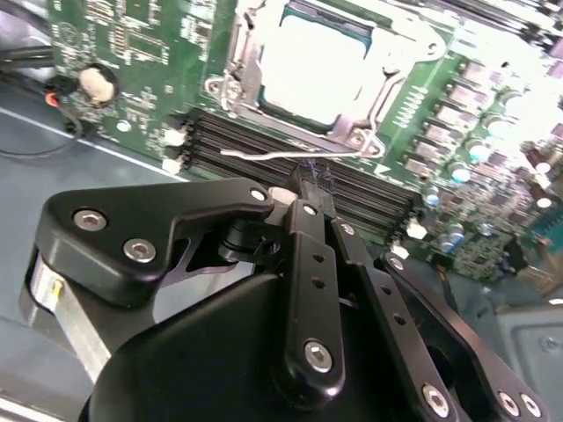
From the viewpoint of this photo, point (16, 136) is twenty-one centimetres away.
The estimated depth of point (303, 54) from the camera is sixteen centimetres.
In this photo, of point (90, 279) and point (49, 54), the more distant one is point (49, 54).
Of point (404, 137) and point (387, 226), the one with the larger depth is point (387, 226).
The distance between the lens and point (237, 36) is sixteen centimetres.
